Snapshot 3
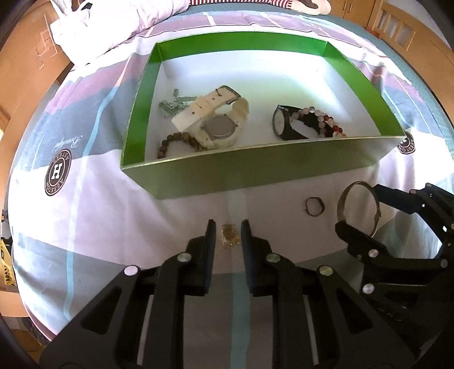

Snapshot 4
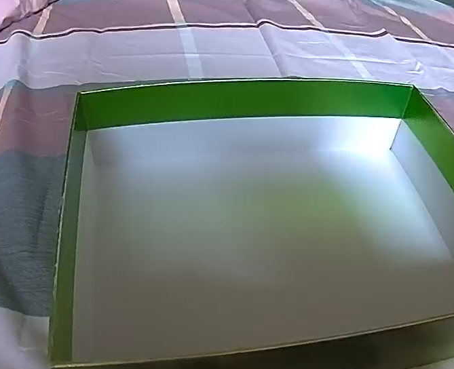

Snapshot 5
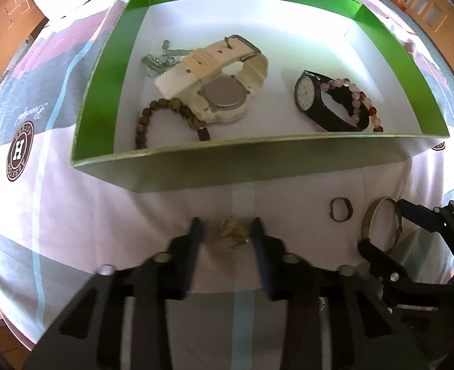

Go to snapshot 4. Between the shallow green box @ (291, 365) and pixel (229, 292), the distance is 3.3 in.
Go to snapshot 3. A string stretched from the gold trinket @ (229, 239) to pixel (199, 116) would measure 4.2 in.
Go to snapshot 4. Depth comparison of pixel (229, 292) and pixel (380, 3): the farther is pixel (380, 3).
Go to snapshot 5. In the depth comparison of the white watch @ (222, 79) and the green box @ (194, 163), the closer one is the green box.
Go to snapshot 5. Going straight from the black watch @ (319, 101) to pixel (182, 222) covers 5.1 in.
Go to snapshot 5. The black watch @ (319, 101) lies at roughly 4.6 in from the camera.
